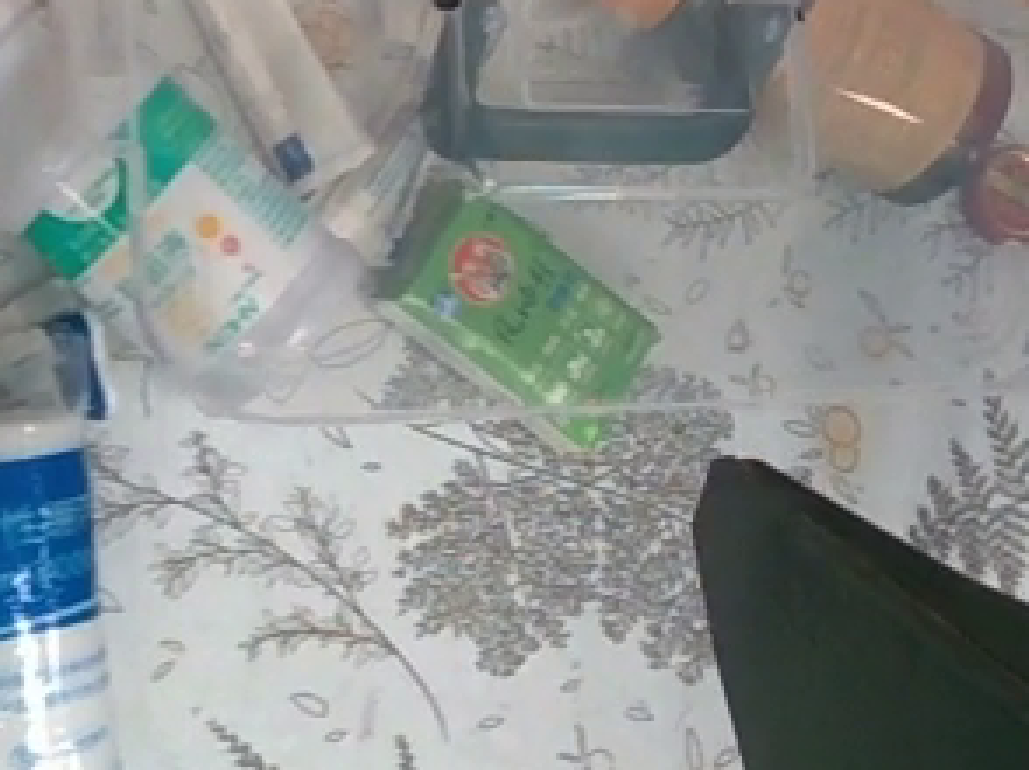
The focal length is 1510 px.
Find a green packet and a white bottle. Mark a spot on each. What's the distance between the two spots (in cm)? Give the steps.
Green packet: pixel (495, 299), depth ≈ 33.1 cm
White bottle: pixel (236, 278), depth ≈ 28.6 cm
Gap across the image ≈ 5.5 cm
Depth gap = 33.1 − 28.6 = 4.5 cm
Straight-line distance = √(gap across the image² + depth gap²) = √(5.5² + 4.5²) = 7.1 cm
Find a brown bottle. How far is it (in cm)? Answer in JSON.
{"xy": [908, 71], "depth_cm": 34.1}
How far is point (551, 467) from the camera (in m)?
0.353
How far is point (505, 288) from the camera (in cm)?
33.2
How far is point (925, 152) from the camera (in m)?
0.347
